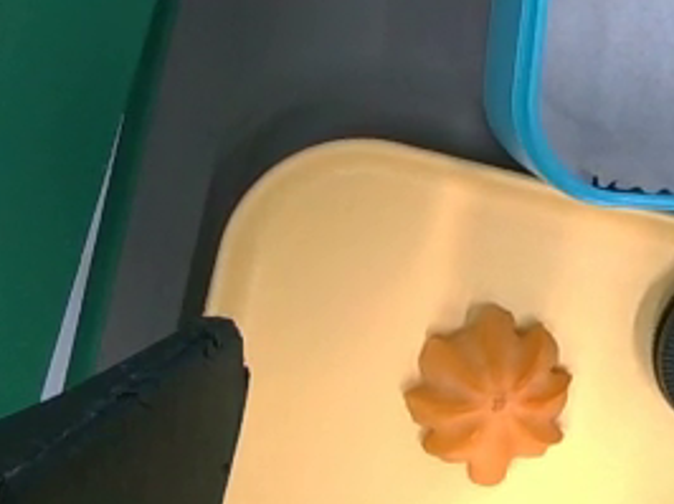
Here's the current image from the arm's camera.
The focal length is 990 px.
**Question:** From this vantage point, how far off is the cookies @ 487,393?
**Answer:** Roughly 25.0 cm from the viewpoint.

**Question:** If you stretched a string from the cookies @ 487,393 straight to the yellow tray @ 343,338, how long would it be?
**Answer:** 4.0 cm

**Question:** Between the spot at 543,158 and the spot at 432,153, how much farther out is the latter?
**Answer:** Looks like 4.9 cm.

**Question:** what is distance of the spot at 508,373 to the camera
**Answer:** Its depth is about 25.0 cm.

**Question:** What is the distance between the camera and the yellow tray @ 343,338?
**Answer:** Looks like 25.9 cm.

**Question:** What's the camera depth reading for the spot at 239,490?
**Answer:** About 26.8 cm from the camera.

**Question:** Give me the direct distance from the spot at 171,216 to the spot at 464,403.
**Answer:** It comes to 8.7 cm.

